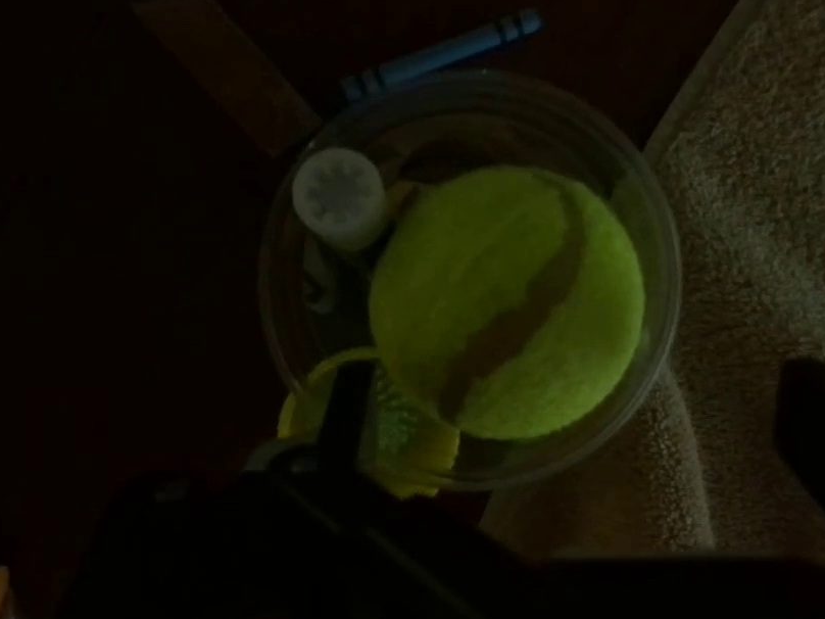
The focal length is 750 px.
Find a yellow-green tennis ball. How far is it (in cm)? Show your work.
Pixel: (504, 303)
Endpoints: (450, 423), (568, 179)
Size in pixels = sqrt((568 - 450)^2 + (423 - 179)^2) = 271 px
Physical size ≈ 5.8 cm
Depth = focal length * physical size / size in pixels = 750 * 5.8 / 271 = 16.1 cm
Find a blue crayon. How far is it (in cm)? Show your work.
Pixel: (519, 25)
Endpoints: (343, 92), (539, 18)
Size in pixels = sqrt((539 - 343)^2 + (92 - 18)^2) = 210 px
Physical size ≈ 7.3 cm
Depth = focal length * physical size / size in pixels = 750 * 7.3 / 210 = 26.1 cm
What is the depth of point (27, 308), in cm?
27.0
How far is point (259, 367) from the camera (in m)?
0.28
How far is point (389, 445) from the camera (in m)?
0.17
